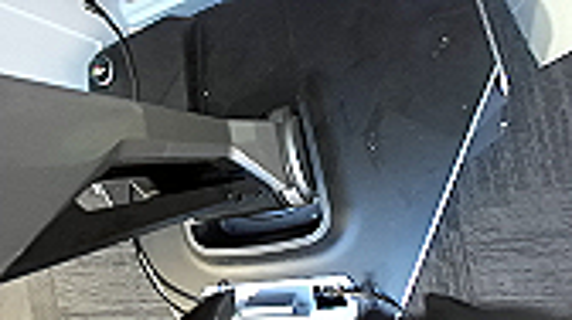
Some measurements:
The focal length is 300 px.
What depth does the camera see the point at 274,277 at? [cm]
41.7
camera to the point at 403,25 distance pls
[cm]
38.8
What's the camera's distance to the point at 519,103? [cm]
58.6
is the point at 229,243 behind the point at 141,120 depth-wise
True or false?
true
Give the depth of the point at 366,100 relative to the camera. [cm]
39.5
